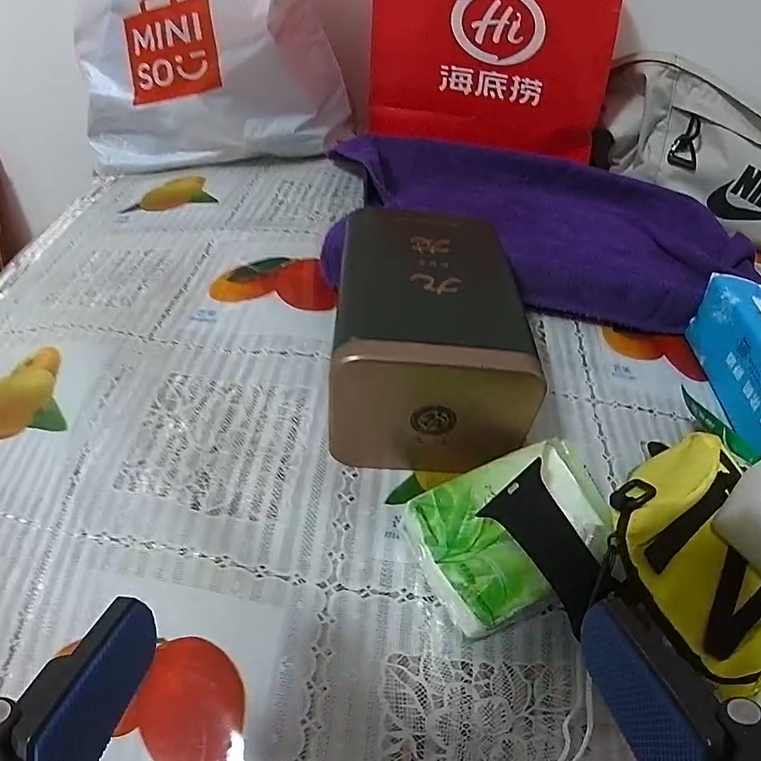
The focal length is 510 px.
1. Which image half, right or left, should the arm drop a lid in so it shares a side with the part of the Nike bag at (736, 171)?
right
2. If a pan meant to centre the Nike bag at (736, 171) went the right way but far too far, which edge of the view would the Nike bag at (736, 171) drift toward, right or left?
left
3. Moving sideways at a steady speed, the yellow pouch would exit the picture quickest by heading which way, right or left?
right
4. If the image were mistakenly rotated a full 360 degrees, which side of centre would the yellow pouch land on, left or right?
right
